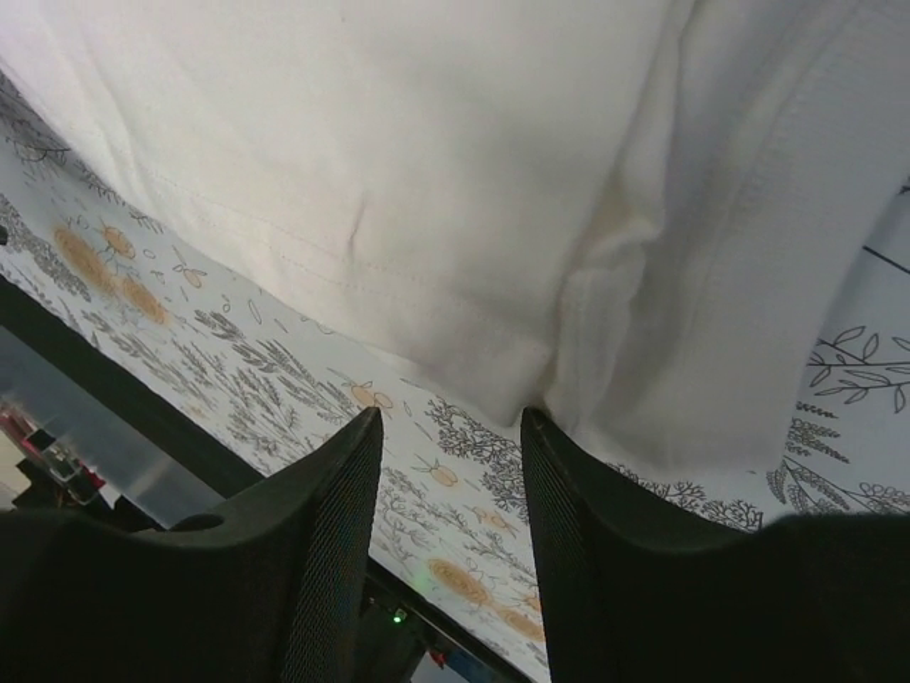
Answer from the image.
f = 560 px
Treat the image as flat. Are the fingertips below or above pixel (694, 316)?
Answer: below
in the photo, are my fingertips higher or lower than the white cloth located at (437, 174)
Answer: lower
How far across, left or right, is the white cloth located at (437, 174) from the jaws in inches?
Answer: left 0.1 inches
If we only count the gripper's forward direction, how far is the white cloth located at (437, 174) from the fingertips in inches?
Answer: approximately 0.9 inches
